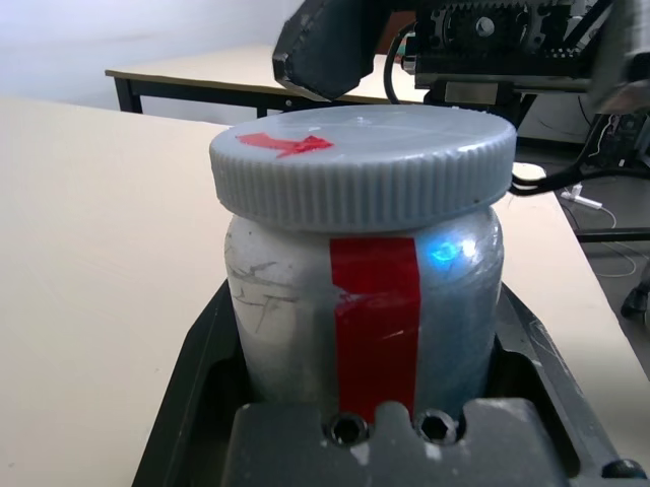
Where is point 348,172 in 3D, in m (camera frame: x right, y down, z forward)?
(0.003, -0.011, 0.060)

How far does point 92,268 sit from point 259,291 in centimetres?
30.1

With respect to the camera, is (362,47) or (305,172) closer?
(305,172)

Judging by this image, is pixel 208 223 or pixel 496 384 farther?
pixel 208 223

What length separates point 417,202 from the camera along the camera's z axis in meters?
0.06

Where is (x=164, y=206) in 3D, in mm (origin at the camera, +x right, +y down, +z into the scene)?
(-173, -42, 424)

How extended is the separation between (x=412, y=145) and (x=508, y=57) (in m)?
0.12

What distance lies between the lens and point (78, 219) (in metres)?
0.38

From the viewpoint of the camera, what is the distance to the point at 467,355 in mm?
77

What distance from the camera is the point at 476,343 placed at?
77 millimetres

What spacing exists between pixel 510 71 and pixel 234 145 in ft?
0.43

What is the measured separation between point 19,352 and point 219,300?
0.22 meters

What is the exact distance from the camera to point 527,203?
20.74 inches

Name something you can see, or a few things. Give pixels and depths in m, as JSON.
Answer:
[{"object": "grey cap", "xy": [362, 161], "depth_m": 0.060}]

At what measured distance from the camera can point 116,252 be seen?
34.0 centimetres

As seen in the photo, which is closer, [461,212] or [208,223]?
[461,212]

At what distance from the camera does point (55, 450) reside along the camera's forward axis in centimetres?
19.1

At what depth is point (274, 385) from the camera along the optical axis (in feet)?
0.26
